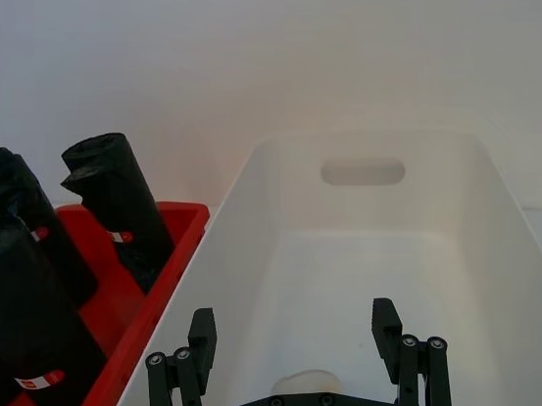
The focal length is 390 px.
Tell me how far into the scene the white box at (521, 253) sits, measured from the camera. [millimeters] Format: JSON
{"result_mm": 223}
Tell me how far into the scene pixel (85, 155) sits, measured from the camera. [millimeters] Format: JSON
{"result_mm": 281}
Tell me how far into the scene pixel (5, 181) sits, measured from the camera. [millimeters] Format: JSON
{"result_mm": 308}
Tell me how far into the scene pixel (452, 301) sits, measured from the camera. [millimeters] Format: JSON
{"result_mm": 315}
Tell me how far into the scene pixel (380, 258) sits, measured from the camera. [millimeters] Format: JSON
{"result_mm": 368}
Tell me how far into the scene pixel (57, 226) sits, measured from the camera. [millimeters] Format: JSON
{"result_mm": 351}
